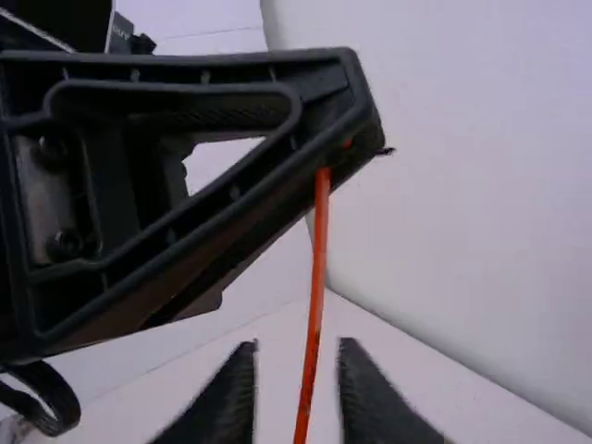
Question: From the camera, how far is the spot at column 402, row 105, in mm? Reply in plain English.
Answer: It's roughly 542 millimeters from the lens.

Question: Would you say the spot at column 185, row 236 sits under 100 millimeters away from the camera? Return a boolean.
Answer: True

Question: Please report the distance between the lens and the spot at column 65, row 90. I need it in mm. Reply in plain English.
Answer: Looks like 73 millimeters.

Question: I'd like the distance from the camera to the spot at column 499, row 404. I need it in mm. Reply in plain English.
Answer: Roughly 494 millimeters.

Question: Which has more distance from the camera: the spot at column 524, row 122 or the spot at column 167, row 330? Reply in plain English.
Answer: the spot at column 167, row 330

Question: How far apart, point to point, are the spot at column 167, row 330 and the spot at column 524, row 122, in mm? Reply in plain English.
Answer: Around 696 millimeters.

